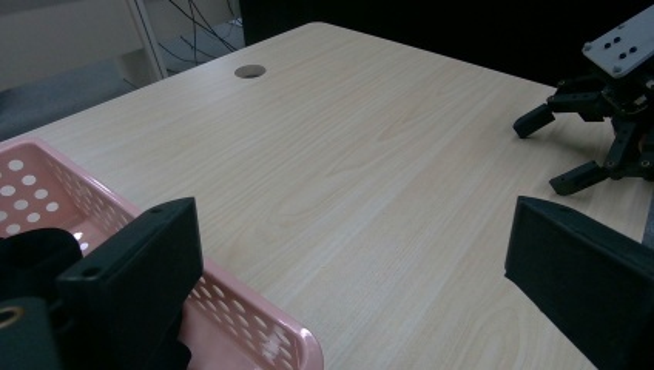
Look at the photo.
In camera coordinates, the black cloth seen at 34,250 has a depth of 8.1 inches.
The 3D distance between the black cloth seen at 34,250 and point 372,253 comes to 9.1 inches.
The distance of point 378,62 from point 437,313 is about 16.9 inches.
From the camera's viewpoint, the farther of point 378,62 and point 579,185 is point 378,62.
Going straight from point 579,185 to point 452,105 covers 7.5 inches.
Point 452,105 sits 17.7 inches from the camera.
The distance between the lens and point 372,253 is 11.0 inches.
Seen from the camera, point 283,269 lies at a depth of 10.6 inches.
